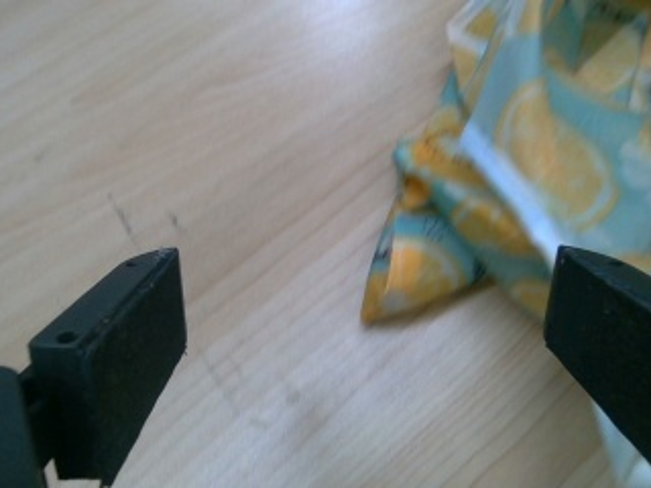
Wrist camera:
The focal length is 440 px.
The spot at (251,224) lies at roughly 8.1 in from the camera.
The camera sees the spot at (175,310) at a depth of 3.7 in.
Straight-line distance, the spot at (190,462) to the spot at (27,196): 6.6 in.
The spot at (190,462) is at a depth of 6.5 in.
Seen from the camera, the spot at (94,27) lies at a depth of 11.3 in.
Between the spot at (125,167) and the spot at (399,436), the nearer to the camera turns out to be the spot at (399,436).
